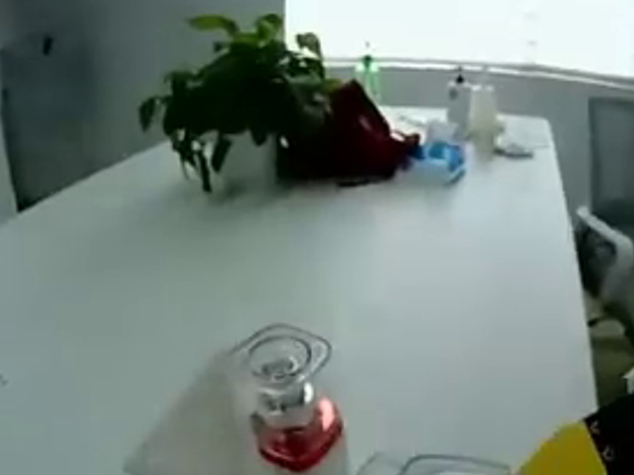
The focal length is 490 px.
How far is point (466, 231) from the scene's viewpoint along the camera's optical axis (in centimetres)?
69.9

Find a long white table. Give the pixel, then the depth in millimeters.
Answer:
(446, 282), 569 millimeters

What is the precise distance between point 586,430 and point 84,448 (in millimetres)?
399

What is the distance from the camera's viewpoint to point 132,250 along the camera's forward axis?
74.2cm

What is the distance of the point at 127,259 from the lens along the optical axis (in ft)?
2.34

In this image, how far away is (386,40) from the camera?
2222 millimetres

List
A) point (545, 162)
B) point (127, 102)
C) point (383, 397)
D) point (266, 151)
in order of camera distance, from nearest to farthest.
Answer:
point (383, 397) → point (266, 151) → point (545, 162) → point (127, 102)

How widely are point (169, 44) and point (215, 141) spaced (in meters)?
2.01

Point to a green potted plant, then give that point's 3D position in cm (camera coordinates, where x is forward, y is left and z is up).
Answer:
(238,93), at (83.4, 14.6, 25.4)

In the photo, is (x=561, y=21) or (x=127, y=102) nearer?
(x=561, y=21)

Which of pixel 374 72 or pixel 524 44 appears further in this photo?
pixel 524 44

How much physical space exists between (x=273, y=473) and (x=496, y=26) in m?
2.26

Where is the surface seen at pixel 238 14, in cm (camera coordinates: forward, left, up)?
(236.0, 45.9, 115.8)

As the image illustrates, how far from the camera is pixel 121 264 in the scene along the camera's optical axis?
2.303 feet

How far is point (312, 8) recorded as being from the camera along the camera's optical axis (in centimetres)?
227.4

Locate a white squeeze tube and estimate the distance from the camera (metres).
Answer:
(485,114), 1.290 metres

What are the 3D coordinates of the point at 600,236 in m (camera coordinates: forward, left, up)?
(1.127, -0.736, 0.019)

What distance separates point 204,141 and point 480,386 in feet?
2.31

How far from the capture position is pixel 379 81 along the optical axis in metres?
2.27

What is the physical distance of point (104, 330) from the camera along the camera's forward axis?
53.6cm
